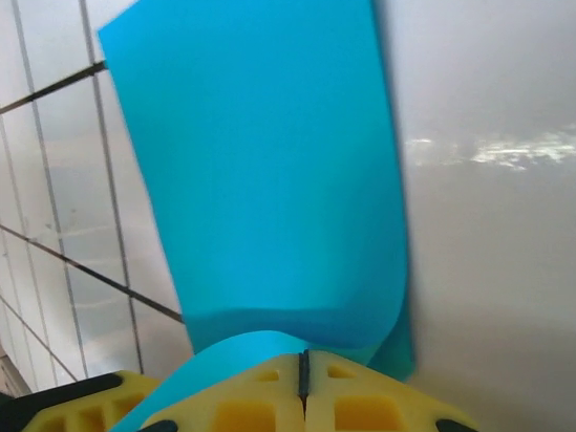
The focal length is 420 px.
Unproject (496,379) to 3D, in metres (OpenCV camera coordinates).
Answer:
(0.038, 0.030, 0.074)

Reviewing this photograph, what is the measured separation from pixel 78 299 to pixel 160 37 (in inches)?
7.73

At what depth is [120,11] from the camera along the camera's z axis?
0.151 metres

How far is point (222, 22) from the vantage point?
10.7cm

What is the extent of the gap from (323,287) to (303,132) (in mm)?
37

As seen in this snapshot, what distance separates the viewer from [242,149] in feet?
0.366

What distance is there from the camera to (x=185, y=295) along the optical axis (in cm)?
15.1

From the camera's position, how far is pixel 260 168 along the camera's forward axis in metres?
0.108

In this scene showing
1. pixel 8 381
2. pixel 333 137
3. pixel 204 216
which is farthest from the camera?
pixel 8 381

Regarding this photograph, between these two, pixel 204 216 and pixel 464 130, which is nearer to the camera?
pixel 464 130

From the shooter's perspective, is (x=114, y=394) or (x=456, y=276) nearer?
(x=456, y=276)

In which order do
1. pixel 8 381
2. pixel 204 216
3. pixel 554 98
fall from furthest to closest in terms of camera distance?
pixel 8 381 > pixel 204 216 > pixel 554 98

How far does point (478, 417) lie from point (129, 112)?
140 mm

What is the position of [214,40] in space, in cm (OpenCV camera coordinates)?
(-1.9, -4.6, 11.1)

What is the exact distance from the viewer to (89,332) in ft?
0.850

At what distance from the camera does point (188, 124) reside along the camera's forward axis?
0.415 ft

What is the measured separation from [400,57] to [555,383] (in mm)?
63

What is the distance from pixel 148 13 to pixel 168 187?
0.054 m

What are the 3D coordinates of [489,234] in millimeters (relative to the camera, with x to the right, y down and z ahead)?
(35, 3, 70)

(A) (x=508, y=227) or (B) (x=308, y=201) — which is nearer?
(A) (x=508, y=227)

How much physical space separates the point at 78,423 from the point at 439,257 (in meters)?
0.126

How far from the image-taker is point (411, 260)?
8.2 centimetres

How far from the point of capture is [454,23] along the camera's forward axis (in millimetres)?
68
